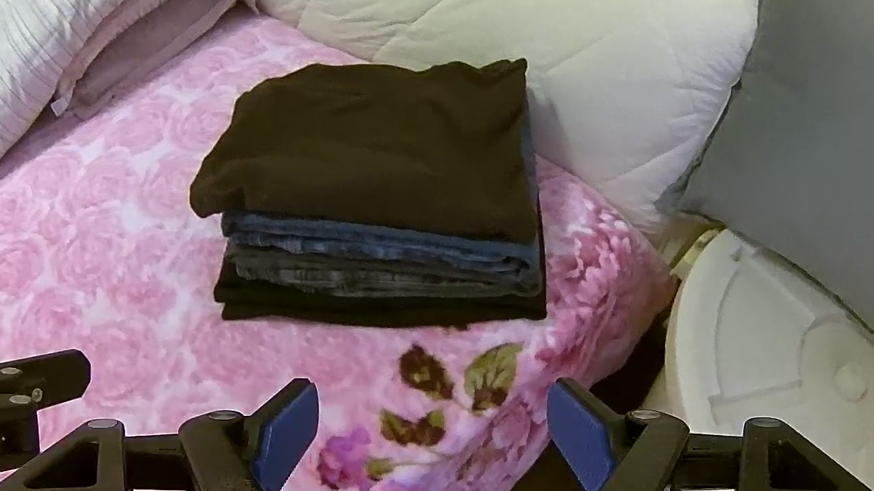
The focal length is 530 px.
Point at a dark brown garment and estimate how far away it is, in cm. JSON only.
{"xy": [369, 143], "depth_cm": 51.6}
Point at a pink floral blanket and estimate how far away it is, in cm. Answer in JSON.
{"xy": [82, 246], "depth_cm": 64.3}
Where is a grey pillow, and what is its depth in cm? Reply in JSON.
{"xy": [860, 150], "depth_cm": 39.2}
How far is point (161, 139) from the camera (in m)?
0.77
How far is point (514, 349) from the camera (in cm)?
51.3
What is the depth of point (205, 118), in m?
0.80
